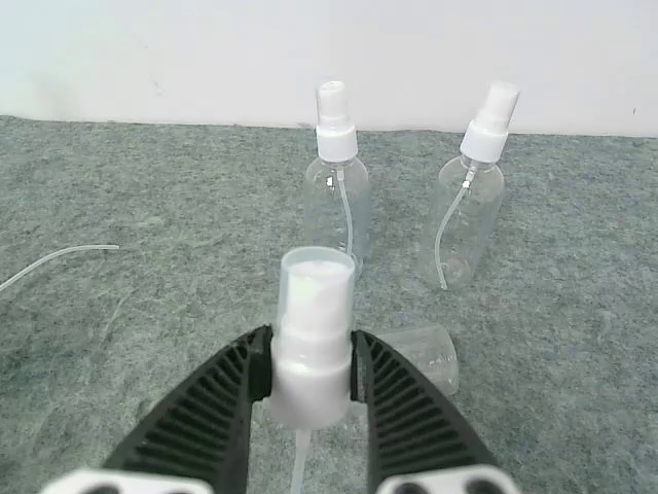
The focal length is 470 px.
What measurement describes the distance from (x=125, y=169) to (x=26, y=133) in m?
0.12

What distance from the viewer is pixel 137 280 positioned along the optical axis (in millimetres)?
310

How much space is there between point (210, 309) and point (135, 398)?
65 millimetres

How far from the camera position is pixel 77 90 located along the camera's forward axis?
1.386 feet

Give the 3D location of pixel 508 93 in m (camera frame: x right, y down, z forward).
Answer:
(0.085, -0.070, 0.216)

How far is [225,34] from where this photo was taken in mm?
377

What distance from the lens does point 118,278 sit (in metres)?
0.31

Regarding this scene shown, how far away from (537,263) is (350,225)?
0.14 metres

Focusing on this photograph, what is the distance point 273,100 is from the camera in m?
0.42

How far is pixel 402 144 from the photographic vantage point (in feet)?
1.30

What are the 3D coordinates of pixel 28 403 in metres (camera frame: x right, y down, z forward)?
(-0.167, 0.090, 0.262)

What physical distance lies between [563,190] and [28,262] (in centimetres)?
39.2

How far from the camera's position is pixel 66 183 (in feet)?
1.23

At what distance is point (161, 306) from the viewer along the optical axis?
296 millimetres

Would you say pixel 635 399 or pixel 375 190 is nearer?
pixel 635 399

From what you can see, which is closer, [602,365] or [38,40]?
[602,365]

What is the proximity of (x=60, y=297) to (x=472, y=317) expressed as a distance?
10.39 inches

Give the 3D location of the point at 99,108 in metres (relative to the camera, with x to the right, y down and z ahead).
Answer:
(-0.211, -0.127, 0.436)

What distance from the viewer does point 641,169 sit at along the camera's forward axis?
1.210ft

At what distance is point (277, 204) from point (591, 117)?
286 millimetres
